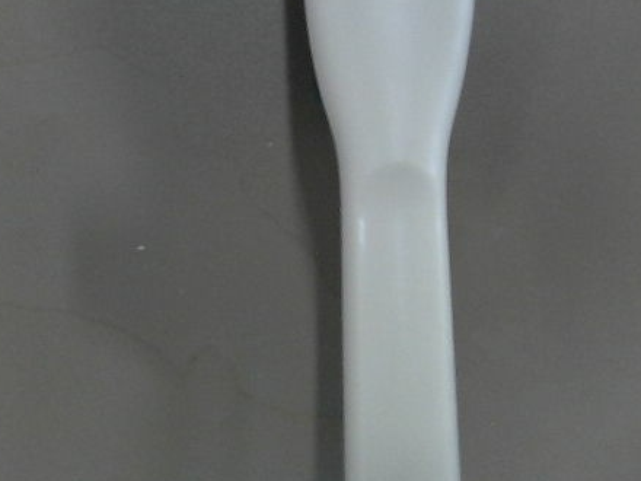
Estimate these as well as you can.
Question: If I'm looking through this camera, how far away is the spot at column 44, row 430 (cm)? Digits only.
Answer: 21.2

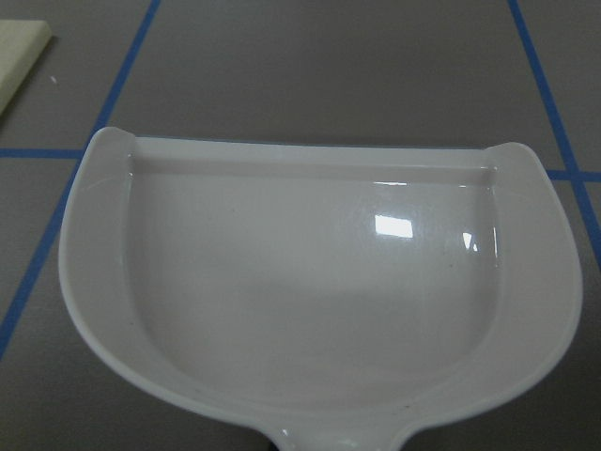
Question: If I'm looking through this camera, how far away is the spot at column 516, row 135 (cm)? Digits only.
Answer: 37.1

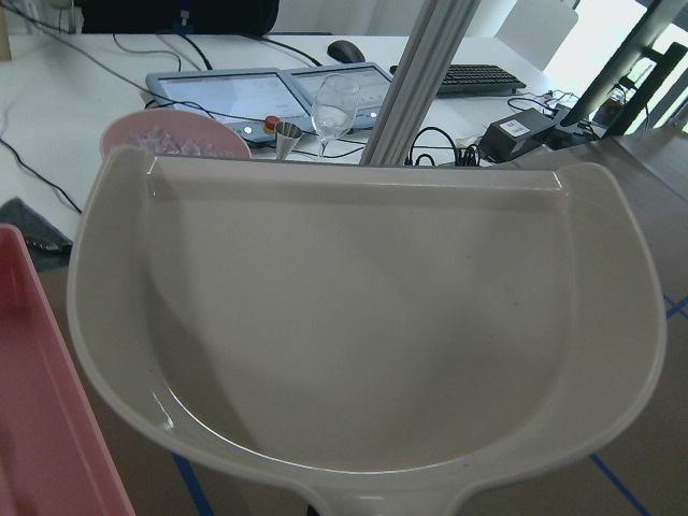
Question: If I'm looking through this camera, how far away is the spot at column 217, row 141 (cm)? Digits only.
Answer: 77.5

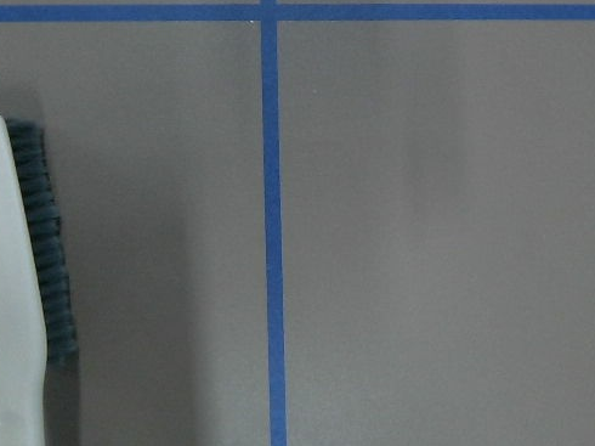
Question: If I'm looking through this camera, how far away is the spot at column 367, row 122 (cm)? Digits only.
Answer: 34.9

